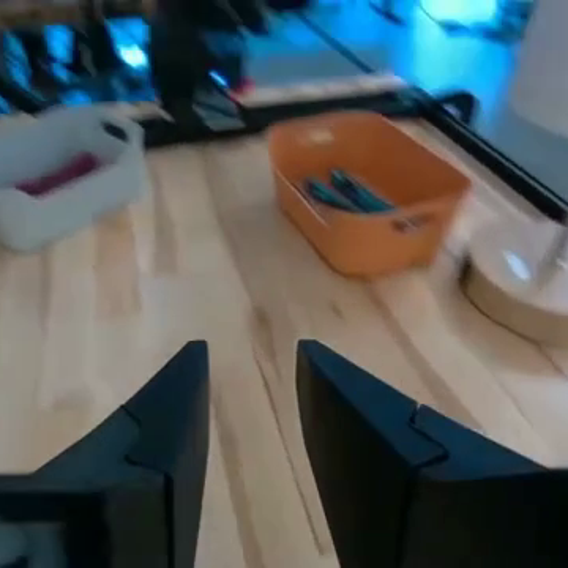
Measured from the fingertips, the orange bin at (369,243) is 37.2 cm away.
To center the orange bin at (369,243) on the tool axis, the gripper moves 12.5 cm to the right and 7.4 cm down.
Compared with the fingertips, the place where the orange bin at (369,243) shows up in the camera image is higher.
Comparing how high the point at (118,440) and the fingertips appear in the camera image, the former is lower.
